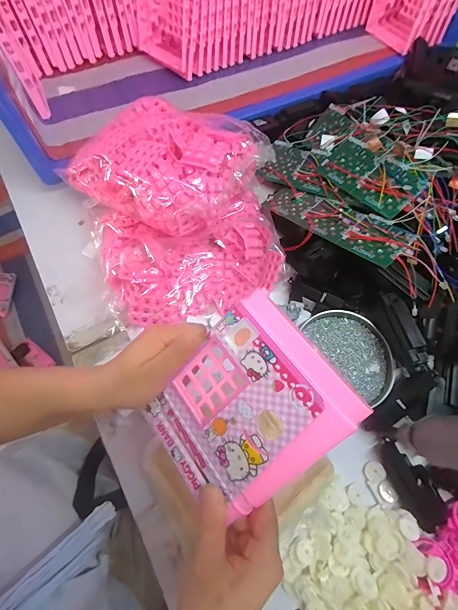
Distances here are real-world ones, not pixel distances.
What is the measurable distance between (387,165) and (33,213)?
56.7 centimetres

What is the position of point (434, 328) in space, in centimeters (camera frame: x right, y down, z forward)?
(26.2, 2.9, 40.1)

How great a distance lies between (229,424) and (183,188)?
27.6 centimetres

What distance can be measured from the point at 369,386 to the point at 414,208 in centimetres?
23.9

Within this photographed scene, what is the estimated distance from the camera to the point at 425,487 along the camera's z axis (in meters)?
0.369

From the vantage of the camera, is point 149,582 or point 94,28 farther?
point 94,28

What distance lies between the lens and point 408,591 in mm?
339

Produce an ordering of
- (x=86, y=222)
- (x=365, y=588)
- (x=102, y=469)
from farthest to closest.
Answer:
1. (x=86, y=222)
2. (x=102, y=469)
3. (x=365, y=588)

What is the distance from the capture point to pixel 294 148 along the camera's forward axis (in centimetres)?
53.4

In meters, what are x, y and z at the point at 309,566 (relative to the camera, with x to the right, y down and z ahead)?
(0.088, 0.288, 0.346)

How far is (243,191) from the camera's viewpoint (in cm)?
46.9

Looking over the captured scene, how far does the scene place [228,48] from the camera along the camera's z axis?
60.4 centimetres

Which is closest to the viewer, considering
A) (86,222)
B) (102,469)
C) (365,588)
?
(365,588)

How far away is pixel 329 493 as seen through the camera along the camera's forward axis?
1.258 feet

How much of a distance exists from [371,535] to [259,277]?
0.355 m

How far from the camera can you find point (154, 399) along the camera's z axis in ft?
0.964

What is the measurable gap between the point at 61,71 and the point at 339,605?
966mm

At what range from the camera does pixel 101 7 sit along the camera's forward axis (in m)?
0.586

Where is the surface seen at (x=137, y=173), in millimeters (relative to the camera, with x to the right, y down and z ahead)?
(-118, -170, 405)

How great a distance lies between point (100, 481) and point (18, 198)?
0.479 metres

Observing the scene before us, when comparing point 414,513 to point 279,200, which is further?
point 279,200

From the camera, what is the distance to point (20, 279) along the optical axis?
4.077 feet

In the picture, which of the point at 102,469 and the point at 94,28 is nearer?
the point at 102,469
